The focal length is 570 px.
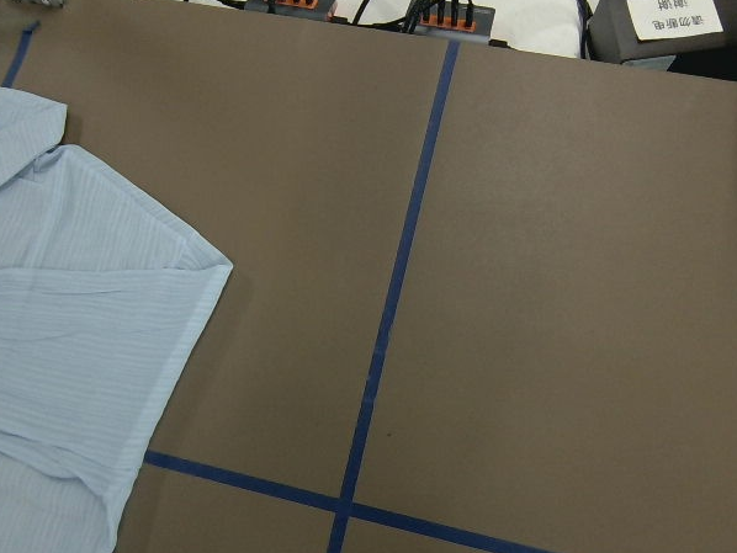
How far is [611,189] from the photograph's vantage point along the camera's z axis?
1.508 feet

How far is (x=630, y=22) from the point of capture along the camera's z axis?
532mm

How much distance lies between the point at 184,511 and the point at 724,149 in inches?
20.13

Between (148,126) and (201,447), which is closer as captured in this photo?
(201,447)

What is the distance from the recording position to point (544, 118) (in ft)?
1.57

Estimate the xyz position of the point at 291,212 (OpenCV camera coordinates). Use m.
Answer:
(-0.065, -0.054, 0.480)

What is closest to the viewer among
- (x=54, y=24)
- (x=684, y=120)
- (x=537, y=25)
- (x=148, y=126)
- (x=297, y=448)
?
(x=297, y=448)

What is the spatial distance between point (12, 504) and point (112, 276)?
0.611 ft

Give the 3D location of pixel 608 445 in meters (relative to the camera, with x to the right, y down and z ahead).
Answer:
(0.174, 0.123, 0.413)

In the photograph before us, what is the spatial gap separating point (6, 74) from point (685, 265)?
0.62 metres

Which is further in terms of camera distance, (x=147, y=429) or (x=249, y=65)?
(x=249, y=65)

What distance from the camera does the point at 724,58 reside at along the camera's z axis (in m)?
0.53

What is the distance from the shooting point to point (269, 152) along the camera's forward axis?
1.625 ft

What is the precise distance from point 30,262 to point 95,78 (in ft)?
0.59

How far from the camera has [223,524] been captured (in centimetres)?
42.3

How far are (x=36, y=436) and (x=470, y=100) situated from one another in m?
0.44

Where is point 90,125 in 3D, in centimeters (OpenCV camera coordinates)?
(-25.2, -13.7, 51.8)

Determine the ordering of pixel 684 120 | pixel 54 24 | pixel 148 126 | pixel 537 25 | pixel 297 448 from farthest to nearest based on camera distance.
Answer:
pixel 537 25
pixel 54 24
pixel 148 126
pixel 684 120
pixel 297 448

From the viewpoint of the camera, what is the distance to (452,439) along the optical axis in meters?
0.42

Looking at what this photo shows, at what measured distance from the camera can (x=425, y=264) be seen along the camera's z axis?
18.04 inches

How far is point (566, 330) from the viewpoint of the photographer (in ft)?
1.43

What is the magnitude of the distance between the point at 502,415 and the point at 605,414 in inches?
2.97

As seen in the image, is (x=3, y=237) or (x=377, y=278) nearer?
(x=377, y=278)
